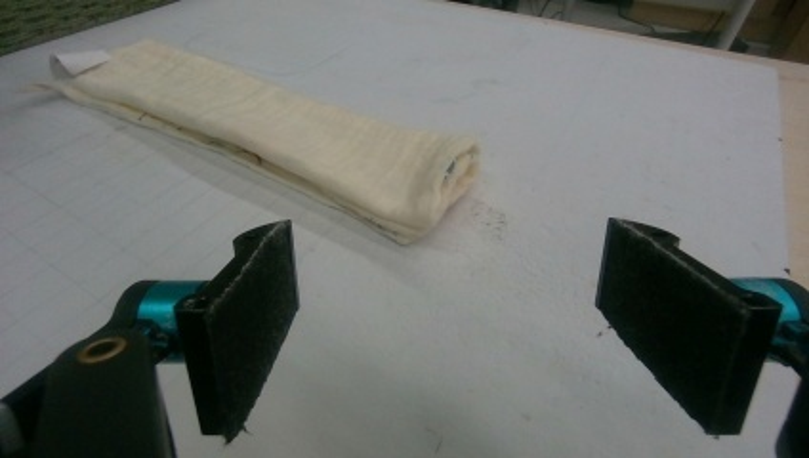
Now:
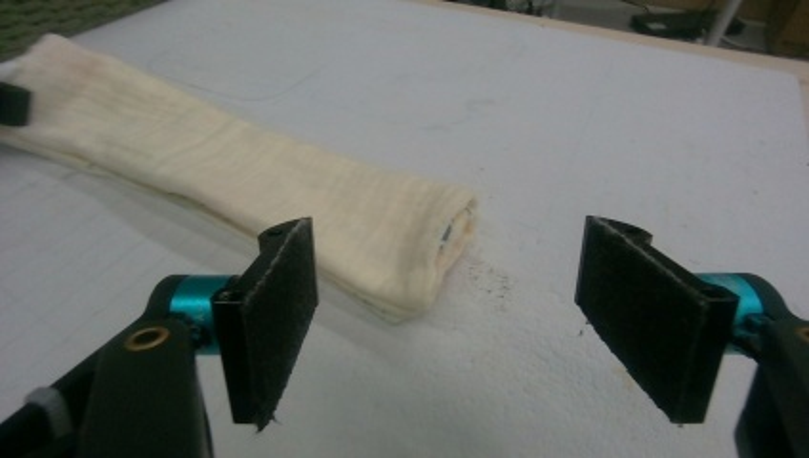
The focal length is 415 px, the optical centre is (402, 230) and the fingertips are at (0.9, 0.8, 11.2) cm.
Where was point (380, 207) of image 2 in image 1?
[394, 153]
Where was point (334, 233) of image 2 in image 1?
[355, 171]
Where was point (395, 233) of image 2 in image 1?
[407, 172]
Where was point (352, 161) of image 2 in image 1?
[370, 118]
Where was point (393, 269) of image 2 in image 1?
[404, 198]
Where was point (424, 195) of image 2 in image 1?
[433, 143]
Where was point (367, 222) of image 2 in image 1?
[383, 164]
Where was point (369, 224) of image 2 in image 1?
[384, 165]
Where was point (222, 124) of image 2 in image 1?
[257, 88]
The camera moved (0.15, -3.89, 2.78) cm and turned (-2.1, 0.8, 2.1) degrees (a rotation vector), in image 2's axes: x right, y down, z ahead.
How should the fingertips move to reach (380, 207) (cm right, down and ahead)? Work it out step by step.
Same point in image 1: (394, 153)
Lens distortion: small
Without the rotation = (394, 153) rotated by (2.1, -0.8, -2.1) degrees = (385, 138)
Shift in y = 138 - 207 = -69 px
Pixels from centre = 138 - 230 = -92 px
Depth = (focal length * move down - pixels from centre * move ahead) / shift = (415 * (-3.89) - (-92) * 2.78) / (-69) = (-1614.35 - (-255.76)) / (-69) = -1358.59 / (-69) = 19.7 cm
Right of the camera = (x - centre x) * depth / focal length = (380 - 402) * 19.7 / 415 = -1.0 cm
Down from the camera = (y - centre y) * depth / focal length = (207 - 230) * 19.7 / 415 = -1.1 cm
From the fingertips = (right, down, depth) - fingertips = (-1.0, -1.1, 19.7) - (0.9, 0.8, 11.2) = (-1.9, -1.9, 8.5) cm
Would closing now pinch that exact spot? no
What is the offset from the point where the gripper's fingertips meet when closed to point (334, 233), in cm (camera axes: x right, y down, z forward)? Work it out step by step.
Same point in image 1: (355, 171)
Lens distortion: small
Without the rotation = (355, 171) rotated by (2.1, -0.8, -2.1) degrees = (346, 157)
Shift in y = 157 - 233 = -76 px
Pixels from centre = 157 - 230 = -73 px
Depth = (focal length * move down - pixels from centre * move ahead) / shift = (415 * (-3.89) - (-73) * 2.78) / (-76) = (-1614.35 - (-202.94)) / (-76) = -1411.41 / (-76) = 18.6 cm
Right of the camera = (x - centre x) * depth / focal length = (334 - 402) * 18.6 / 415 = -3.0 cm
Down from the camera = (y - centre y) * depth / focal length = (233 - 230) * 18.6 / 415 = 0.1 cm
From the fingertips = (right, down, depth) - fingertips = (-3.0, 0.1, 18.6) - (0.9, 0.8, 11.2) = (-3.9, -0.7, 7.4) cm
Would closing now pinch that exact spot? no
